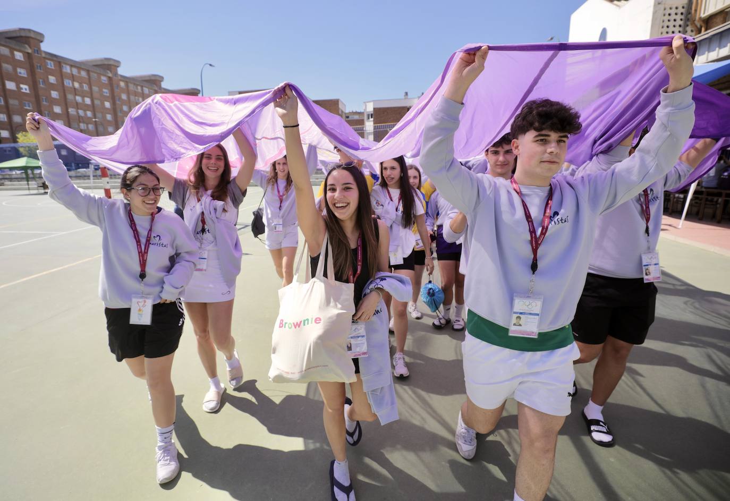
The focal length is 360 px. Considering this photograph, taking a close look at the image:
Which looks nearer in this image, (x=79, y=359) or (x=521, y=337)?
(x=521, y=337)

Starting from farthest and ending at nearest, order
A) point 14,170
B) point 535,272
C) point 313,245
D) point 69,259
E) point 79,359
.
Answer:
point 14,170 → point 69,259 → point 79,359 → point 313,245 → point 535,272

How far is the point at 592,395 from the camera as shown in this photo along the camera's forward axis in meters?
2.66

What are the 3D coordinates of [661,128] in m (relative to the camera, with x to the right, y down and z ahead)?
(1.36, -0.56, 1.63)

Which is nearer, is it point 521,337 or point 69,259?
point 521,337

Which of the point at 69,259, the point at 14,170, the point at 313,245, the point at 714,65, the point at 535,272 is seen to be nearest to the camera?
the point at 535,272

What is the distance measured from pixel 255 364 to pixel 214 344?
60 cm

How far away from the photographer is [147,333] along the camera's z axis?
7.50ft

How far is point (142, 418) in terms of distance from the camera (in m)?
2.80

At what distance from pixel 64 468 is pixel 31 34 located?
69.0m

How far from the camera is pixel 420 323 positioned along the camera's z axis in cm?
451

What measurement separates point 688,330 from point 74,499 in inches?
232

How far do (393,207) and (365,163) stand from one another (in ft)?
3.35

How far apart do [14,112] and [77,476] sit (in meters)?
65.6

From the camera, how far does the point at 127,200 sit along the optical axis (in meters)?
2.44

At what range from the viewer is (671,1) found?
11344mm

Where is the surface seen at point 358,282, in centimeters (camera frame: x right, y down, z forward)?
(-4, 19, 210)

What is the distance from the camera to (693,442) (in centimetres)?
247

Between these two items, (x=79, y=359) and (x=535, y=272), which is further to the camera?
(x=79, y=359)

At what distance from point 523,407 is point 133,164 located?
2.77 m

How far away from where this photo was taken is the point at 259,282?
19.7 feet

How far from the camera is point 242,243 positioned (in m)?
8.81

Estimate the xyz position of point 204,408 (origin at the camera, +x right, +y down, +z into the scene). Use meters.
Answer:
(-1.31, 1.29, 2.90)
